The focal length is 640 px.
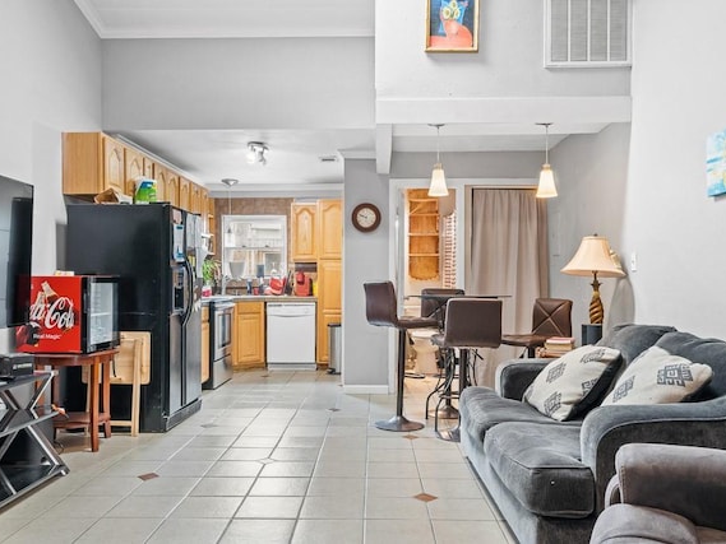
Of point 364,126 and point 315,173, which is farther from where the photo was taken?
point 315,173

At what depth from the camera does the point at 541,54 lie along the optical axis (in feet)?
14.1

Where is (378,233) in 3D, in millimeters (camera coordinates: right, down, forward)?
(154, -386, 6502)

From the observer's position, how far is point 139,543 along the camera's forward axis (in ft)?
9.11

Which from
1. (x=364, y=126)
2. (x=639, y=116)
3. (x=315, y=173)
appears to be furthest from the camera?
(x=315, y=173)

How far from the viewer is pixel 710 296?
10.6 ft

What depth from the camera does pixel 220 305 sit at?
7018 mm

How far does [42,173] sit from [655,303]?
422 centimetres

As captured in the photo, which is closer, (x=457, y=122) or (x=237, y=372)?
(x=457, y=122)

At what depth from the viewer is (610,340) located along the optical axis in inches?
145

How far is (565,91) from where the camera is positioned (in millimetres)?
4273

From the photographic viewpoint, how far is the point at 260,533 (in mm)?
2894

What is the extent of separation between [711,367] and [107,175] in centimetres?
427

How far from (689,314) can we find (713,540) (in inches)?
74.8

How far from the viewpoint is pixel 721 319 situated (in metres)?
3.11

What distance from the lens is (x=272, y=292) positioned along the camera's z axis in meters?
8.55

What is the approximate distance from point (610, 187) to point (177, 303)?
133 inches

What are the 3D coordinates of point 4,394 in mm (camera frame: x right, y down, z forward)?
(-1917, 655, 3424)

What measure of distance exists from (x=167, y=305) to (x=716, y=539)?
397cm

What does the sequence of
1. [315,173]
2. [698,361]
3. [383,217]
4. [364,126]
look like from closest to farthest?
[698,361]
[364,126]
[383,217]
[315,173]

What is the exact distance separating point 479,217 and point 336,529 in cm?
433

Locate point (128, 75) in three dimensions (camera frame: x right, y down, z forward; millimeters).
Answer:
(-2036, -1704, 5564)

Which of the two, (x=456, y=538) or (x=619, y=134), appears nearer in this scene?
(x=456, y=538)
